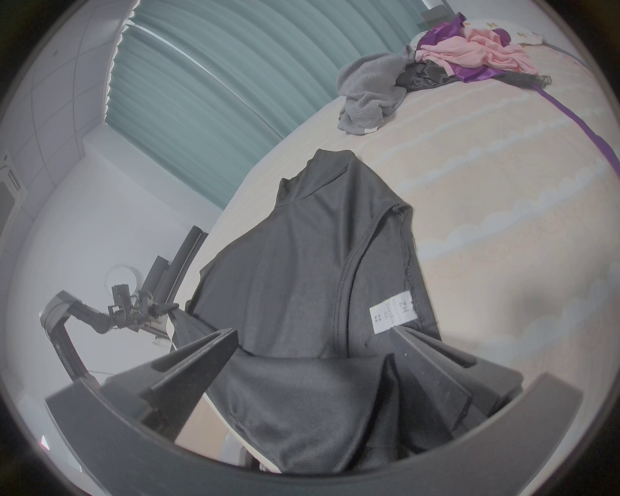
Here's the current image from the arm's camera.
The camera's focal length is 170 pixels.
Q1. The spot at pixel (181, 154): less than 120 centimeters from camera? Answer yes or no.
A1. No

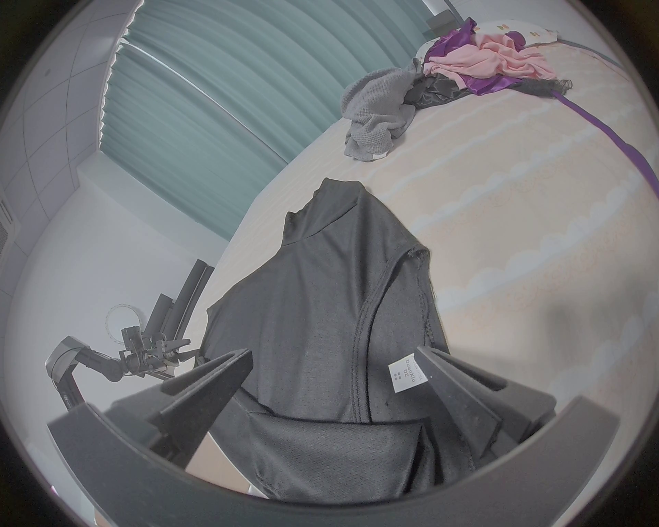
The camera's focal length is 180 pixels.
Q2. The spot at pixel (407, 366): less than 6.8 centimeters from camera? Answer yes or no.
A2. No

